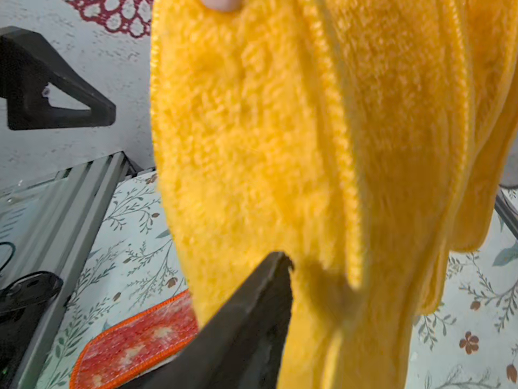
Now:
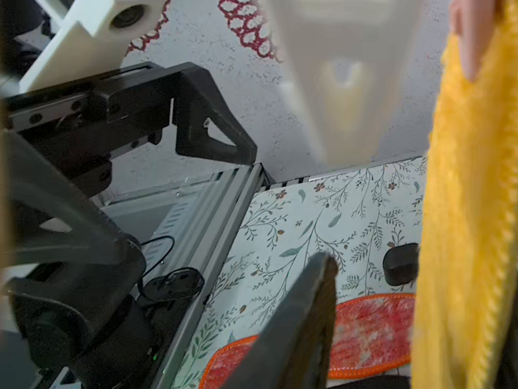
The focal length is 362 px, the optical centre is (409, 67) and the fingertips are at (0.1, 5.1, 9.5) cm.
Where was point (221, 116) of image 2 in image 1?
[66, 79]
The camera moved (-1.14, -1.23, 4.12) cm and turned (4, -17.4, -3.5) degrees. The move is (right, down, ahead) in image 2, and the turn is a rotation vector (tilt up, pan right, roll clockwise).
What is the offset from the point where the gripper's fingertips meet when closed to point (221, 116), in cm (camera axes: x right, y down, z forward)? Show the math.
Same point in image 1: (66, 79)
Lens distortion: small, but non-square pixels can throw off triangulation
Depth ≈ 25.9 cm
Right of the camera ≈ -13.5 cm
Down from the camera ≈ 3.3 cm
From the fingertips = (right, down, depth) − fingertips = (-13.5, 3.3, 25.9) − (0.1, 5.1, 9.5) = (-13.6, -1.8, 16.4) cm
Between the fingers? no
